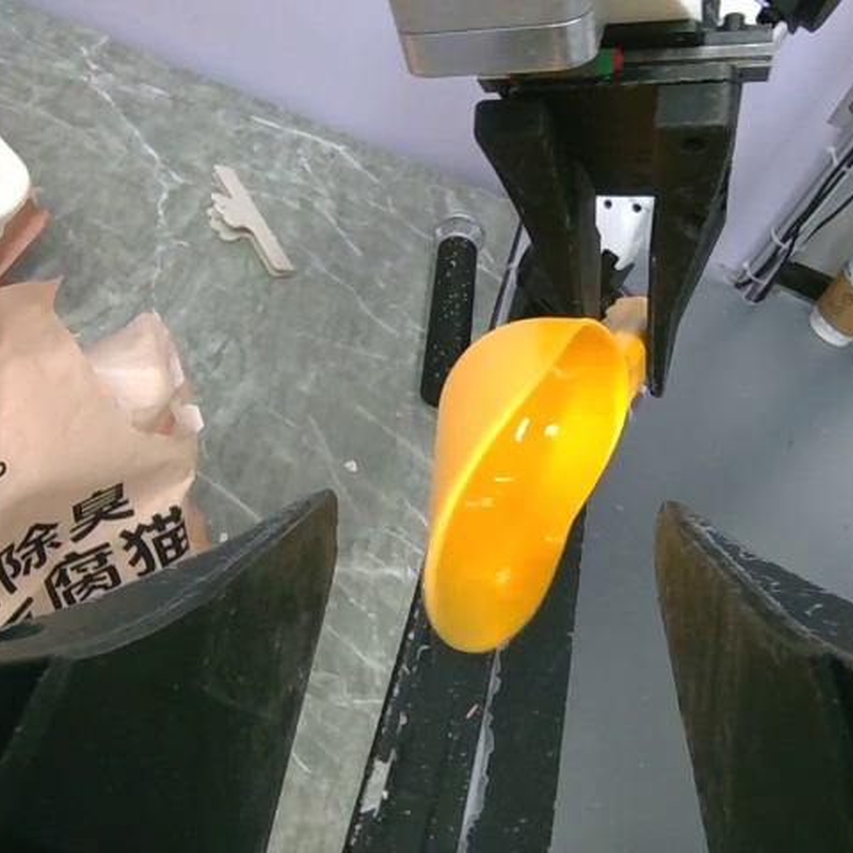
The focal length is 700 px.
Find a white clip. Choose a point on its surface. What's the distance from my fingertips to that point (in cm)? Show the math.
Where the fingertips would meet: at (494, 513), depth ≈ 14.9 cm
White clip: at (233, 217), depth ≈ 64.3 cm
Ahead = object depth − fingertip depth = 64.3 − 14.9 = 49.4 cm
Right of the fingertips ≈ -26.2 cm
Down from the fingertips ≈ -21.6 cm
Total distance = √(ahead² + right² + down²) = √(49.4² + (-26.2)² + (-21.6)²) = 59.9 cm
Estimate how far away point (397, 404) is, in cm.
58.1
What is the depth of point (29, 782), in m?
0.06
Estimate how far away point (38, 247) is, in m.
0.55
